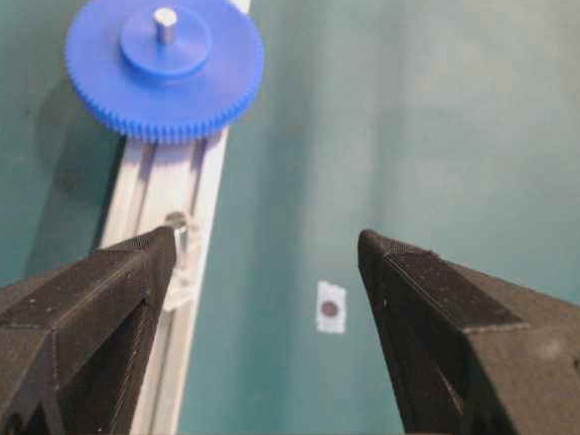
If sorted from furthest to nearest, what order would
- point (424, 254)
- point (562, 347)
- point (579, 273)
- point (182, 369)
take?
1. point (579, 273)
2. point (182, 369)
3. point (424, 254)
4. point (562, 347)

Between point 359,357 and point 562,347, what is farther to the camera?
point 359,357

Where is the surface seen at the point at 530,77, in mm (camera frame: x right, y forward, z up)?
(194, 515, 113)

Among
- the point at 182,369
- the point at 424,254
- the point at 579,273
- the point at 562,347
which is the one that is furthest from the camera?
the point at 579,273

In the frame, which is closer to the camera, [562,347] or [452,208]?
[562,347]

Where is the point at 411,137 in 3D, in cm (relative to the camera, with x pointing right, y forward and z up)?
(8.7, 46.1, 5.8)

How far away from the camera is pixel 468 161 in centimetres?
46.0

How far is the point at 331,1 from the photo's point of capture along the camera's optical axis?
51.8cm

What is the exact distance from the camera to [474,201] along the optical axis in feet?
1.452

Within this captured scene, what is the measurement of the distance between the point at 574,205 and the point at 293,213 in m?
0.204

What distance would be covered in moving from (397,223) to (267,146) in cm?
10.2

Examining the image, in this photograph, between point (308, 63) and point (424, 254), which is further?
point (308, 63)

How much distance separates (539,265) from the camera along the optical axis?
0.425 m

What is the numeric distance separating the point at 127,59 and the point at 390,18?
23.9cm

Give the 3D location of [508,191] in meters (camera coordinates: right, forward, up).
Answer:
(0.154, 0.452, 0.018)

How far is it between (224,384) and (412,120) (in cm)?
23.5

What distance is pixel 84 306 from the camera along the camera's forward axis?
10.4 centimetres

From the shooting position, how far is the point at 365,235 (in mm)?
158

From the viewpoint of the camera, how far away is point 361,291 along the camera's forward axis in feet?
1.311

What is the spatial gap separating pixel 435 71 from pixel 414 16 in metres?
0.061

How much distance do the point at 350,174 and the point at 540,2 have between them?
277 mm

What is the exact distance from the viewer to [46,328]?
93 mm

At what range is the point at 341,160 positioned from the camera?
44.2 centimetres
